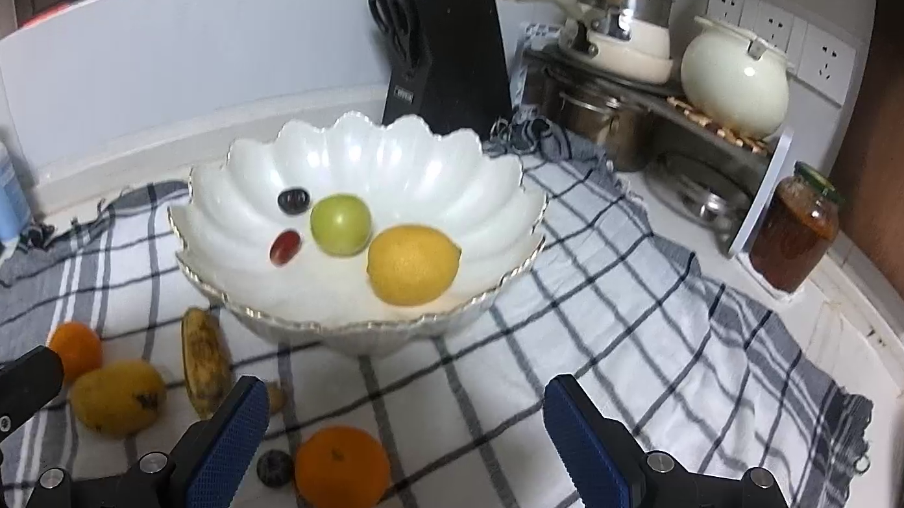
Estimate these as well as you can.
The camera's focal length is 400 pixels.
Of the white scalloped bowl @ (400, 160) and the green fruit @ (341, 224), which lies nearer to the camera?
the green fruit
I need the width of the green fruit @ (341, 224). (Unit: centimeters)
about 5.0 centimeters
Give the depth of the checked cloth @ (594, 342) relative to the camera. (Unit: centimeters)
about 27.6 centimeters
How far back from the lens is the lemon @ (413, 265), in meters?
about 0.258 meters
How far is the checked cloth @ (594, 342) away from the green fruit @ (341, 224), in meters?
about 0.214 meters
